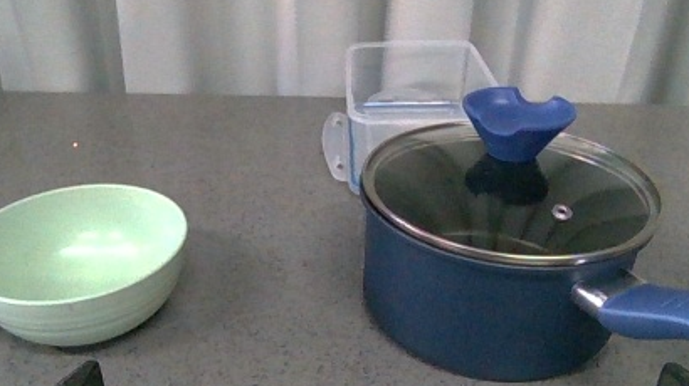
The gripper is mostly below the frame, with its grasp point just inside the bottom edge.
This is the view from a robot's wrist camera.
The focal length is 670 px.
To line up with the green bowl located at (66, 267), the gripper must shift left.
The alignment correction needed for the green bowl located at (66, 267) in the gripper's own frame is 17.4 cm left and 17.6 cm down.
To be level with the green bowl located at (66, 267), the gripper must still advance 29.8 cm.
